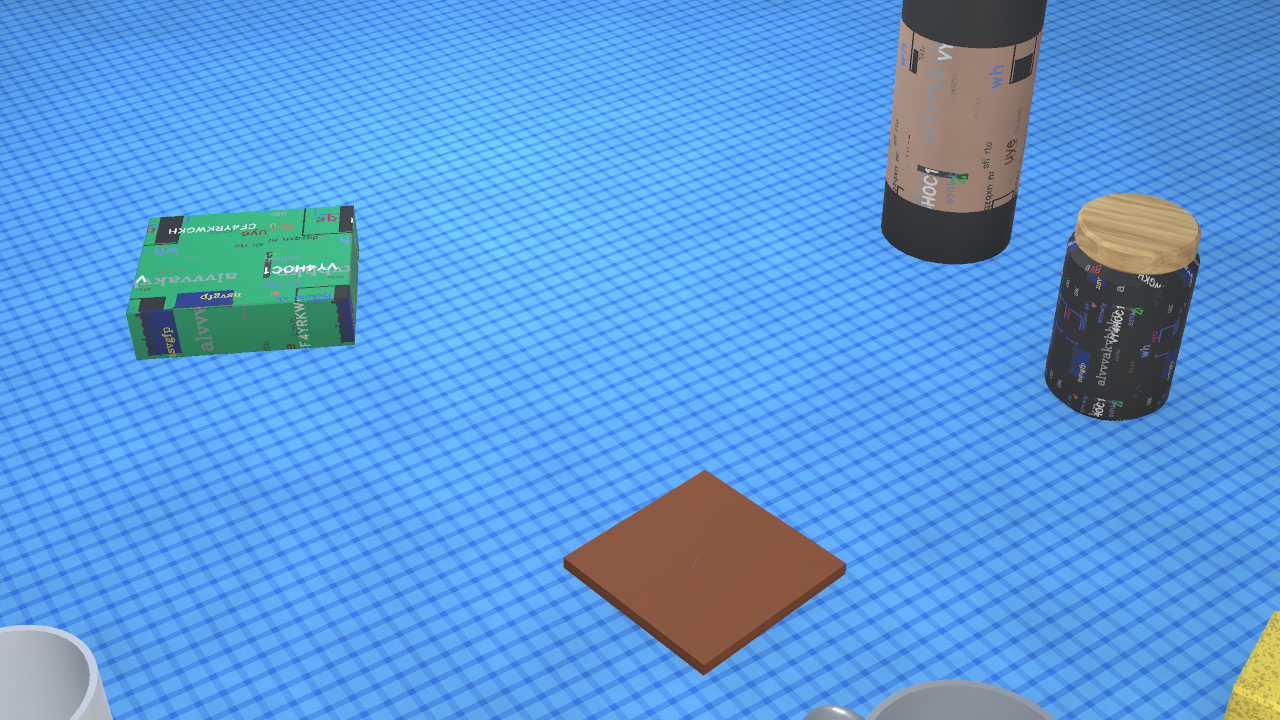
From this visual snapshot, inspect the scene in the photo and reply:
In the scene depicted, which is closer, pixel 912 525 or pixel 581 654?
pixel 581 654

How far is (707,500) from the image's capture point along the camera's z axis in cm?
86.3

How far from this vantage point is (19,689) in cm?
66.5

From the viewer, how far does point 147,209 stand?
1.128 meters

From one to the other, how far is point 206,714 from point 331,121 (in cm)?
59.5

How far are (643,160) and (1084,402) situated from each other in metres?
0.401

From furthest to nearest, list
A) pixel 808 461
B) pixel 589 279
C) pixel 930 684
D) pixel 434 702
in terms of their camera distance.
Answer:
pixel 589 279 > pixel 808 461 > pixel 434 702 > pixel 930 684

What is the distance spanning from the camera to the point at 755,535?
841mm

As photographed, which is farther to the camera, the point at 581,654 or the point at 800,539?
the point at 800,539

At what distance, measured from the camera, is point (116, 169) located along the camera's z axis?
117.5cm

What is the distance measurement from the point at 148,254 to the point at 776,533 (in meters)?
0.447

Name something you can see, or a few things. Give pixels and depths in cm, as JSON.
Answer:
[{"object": "box", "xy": [245, 283], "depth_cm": 98.6}]

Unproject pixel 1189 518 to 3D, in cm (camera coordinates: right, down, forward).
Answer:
(29.4, 8.5, 86.1)

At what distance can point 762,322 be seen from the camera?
1012mm

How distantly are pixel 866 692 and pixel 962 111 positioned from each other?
40.3 cm

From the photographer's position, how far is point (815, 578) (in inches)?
32.07

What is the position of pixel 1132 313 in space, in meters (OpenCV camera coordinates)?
(0.269, -0.025, 0.879)

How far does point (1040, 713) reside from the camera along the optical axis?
60.2 cm
